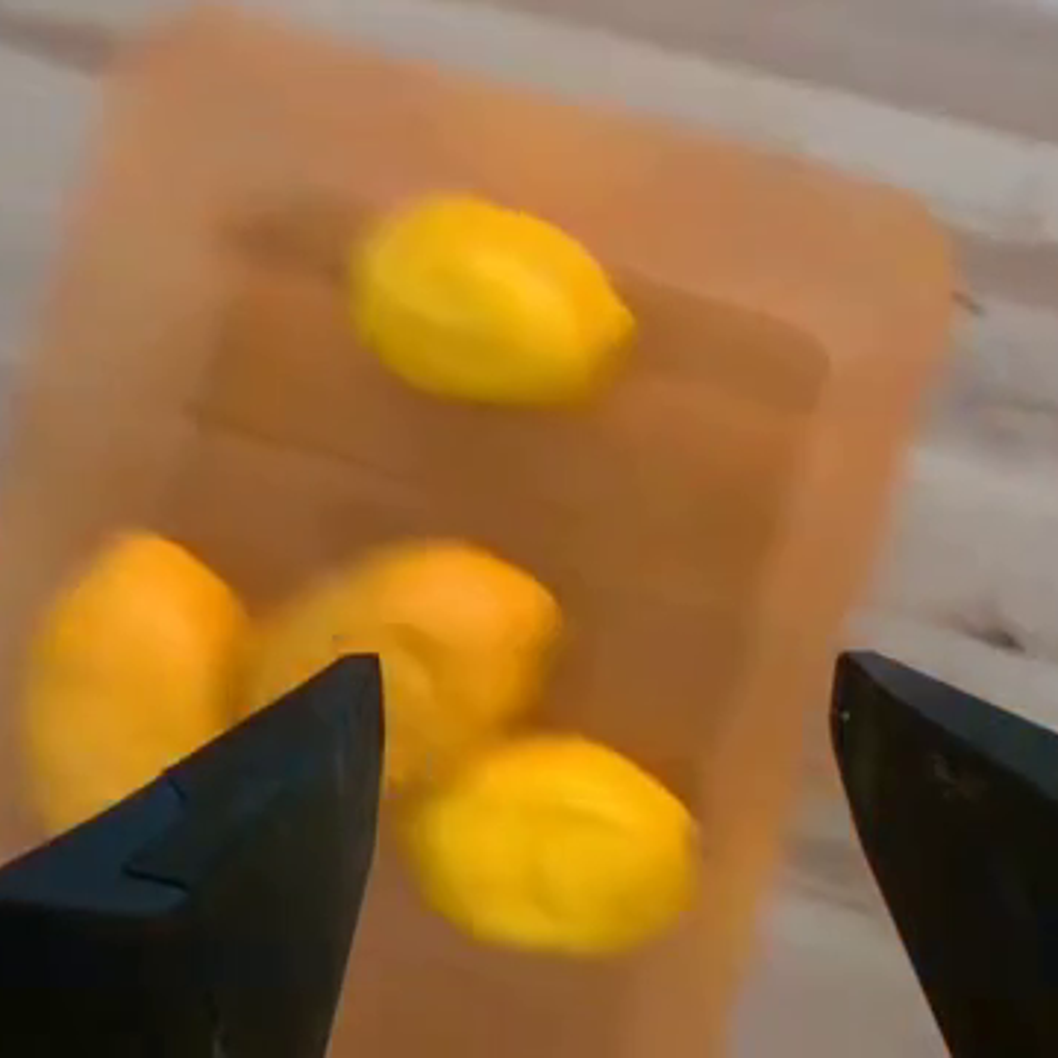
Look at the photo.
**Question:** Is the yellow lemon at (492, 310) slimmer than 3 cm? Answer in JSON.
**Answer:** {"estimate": false}

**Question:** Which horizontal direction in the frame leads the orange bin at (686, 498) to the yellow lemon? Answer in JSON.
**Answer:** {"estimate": "left"}

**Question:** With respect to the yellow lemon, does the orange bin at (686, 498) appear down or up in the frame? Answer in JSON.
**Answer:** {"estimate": "down"}

